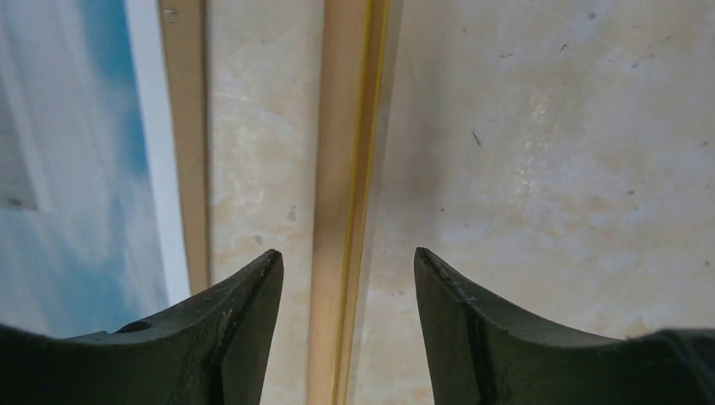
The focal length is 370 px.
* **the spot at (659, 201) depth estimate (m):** 0.15
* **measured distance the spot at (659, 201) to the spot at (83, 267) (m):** 0.30
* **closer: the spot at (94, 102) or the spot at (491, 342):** spot at (491, 342)
